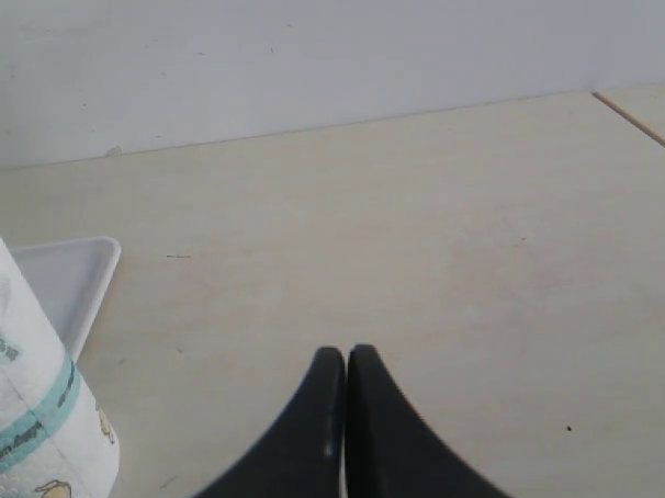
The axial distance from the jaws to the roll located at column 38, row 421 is 10.6 centimetres.
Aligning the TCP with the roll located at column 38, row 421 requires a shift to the left.
